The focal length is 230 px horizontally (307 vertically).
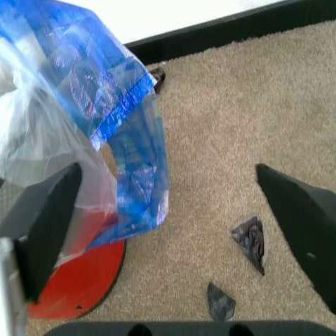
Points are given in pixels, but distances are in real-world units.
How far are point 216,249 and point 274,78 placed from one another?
0.277 m

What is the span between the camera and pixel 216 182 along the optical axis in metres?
0.389

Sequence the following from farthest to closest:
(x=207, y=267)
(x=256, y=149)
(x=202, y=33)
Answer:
(x=202, y=33)
(x=256, y=149)
(x=207, y=267)

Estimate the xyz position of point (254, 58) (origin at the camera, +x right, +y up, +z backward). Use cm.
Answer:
(17.3, 16.6, -48.0)

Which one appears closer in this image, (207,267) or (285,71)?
(207,267)

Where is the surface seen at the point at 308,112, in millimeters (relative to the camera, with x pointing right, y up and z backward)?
(240, 73, -418)

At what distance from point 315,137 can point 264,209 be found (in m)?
0.133

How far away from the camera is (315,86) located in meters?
0.435

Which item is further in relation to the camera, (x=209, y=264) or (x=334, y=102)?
(x=334, y=102)

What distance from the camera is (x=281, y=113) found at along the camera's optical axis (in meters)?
0.424

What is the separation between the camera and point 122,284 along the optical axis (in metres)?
0.343

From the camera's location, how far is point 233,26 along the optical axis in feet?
1.570

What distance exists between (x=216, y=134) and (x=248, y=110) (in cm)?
7.0

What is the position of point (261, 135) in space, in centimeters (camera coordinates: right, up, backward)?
(16.1, 4.2, -41.2)

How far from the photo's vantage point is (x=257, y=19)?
474 millimetres

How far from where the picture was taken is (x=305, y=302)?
0.306m

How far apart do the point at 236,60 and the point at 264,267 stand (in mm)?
313

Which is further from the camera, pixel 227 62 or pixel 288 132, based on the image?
pixel 227 62

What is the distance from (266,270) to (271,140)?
16.8 centimetres

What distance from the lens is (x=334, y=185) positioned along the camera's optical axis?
363 millimetres

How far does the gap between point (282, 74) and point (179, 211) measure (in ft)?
0.933

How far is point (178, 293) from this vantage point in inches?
12.95

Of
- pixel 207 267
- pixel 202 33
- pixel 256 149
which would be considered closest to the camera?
pixel 207 267
